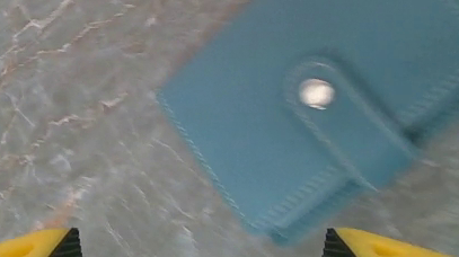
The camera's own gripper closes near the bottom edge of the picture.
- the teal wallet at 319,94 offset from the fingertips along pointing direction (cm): 6.3
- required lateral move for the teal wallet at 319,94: right
